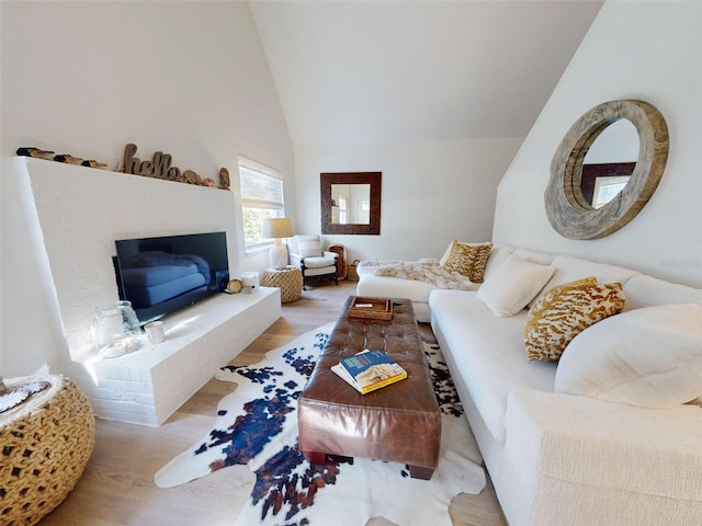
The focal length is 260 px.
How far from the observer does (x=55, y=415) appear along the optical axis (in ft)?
3.14

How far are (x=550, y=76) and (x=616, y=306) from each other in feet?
11.9

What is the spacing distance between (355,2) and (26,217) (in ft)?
11.2

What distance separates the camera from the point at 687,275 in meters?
1.19

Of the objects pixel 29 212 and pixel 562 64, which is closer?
pixel 29 212

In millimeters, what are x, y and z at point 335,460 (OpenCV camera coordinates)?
(-74, 920, 1187)

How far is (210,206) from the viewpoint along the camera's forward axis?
8.06 feet

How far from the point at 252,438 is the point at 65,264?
1.36 m

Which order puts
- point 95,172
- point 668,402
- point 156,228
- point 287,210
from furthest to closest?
1. point 287,210
2. point 156,228
3. point 95,172
4. point 668,402

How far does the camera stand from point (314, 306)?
10.5ft

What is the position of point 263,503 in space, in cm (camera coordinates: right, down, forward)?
(-35, 95, 101)

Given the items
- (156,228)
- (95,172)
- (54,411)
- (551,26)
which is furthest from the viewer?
(551,26)

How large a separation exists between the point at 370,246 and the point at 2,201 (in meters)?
4.19

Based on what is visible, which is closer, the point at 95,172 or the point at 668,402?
the point at 668,402

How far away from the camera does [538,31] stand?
9.28ft

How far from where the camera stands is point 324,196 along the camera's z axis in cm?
483

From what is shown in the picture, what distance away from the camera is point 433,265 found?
123 inches

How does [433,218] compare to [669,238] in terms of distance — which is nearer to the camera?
[669,238]

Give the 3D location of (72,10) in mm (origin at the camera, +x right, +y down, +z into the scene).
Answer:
(-1535, -1396, 1409)

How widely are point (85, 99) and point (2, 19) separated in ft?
1.20

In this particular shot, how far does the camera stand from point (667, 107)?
1.32 meters

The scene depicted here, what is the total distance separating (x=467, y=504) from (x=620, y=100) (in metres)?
2.34

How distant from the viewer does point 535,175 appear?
97.1 inches
